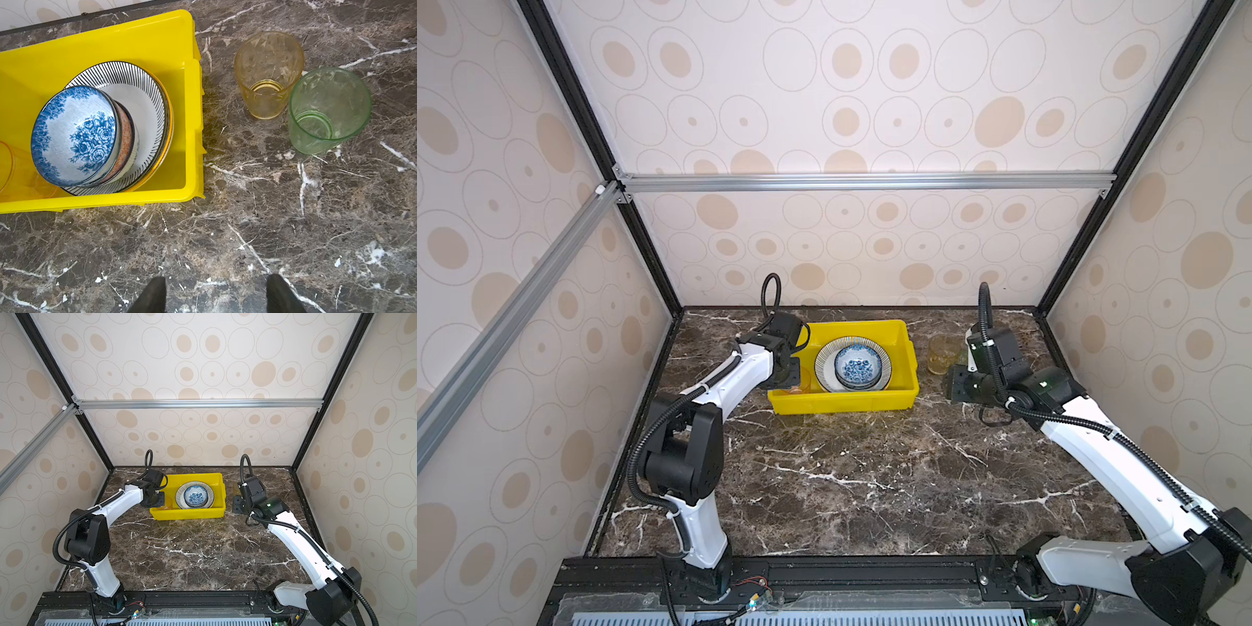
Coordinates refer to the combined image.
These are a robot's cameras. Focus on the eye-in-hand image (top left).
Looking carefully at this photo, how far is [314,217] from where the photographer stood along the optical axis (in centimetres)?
28.9

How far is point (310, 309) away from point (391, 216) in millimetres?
154

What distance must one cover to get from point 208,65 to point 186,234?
272 mm

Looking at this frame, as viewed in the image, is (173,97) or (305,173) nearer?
(305,173)

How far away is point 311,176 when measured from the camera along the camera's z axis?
0.994ft

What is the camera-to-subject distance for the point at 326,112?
0.31 m

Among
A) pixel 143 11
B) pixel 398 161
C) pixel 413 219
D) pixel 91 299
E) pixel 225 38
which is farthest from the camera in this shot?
pixel 143 11

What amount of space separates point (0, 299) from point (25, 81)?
35.9 cm

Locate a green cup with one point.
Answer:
(329,108)

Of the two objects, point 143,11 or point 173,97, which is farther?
point 143,11

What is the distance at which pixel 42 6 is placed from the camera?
0.51m

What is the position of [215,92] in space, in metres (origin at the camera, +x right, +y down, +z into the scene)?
(0.014, -0.102, 0.372)

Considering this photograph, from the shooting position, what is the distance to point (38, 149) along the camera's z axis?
275 millimetres

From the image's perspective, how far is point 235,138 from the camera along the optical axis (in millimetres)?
344

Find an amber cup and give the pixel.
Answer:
[269, 72]

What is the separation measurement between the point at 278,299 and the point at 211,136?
0.29m

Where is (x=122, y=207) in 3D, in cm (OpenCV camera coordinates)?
(-14.1, 8.0, 35.8)

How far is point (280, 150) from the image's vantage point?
0.32 metres

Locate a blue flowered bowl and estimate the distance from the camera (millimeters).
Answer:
(77, 133), 308 millimeters

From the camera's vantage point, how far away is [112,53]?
0.36 m
